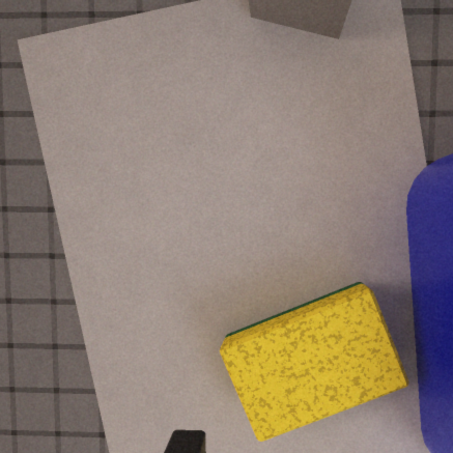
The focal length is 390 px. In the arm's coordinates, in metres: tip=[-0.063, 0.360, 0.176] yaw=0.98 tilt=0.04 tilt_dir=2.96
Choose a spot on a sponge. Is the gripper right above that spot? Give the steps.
Sponge: at (313, 361)
Spot straight below the gripper: (330, 329)
Offset right in the image ≈ -0.008 m
Offset up in the image ≈ -0.017 m
Image right, in the arm's axes = (cos(yaw), sin(yaw)) = (cos(0.98), sin(0.98)) = (0.557, 0.830)
Image up, in the arm's axes = (-sin(yaw), cos(yaw)) = (-0.830, 0.557)
Move = offset right × image right + offset up × image up = -0.008 × (0.557, 0.830) + (-0.017) × (-0.830, 0.557) = (0.010, -0.016) m
Target = tip + move = (-0.063, 0.360) + (0.010, -0.016) = (-0.053, 0.344) m
Length of the move = √(0.010² + (-0.016)²) = 0.019 m
Lined up (within 0.02 m)? 0.019 < 0.02, so yes
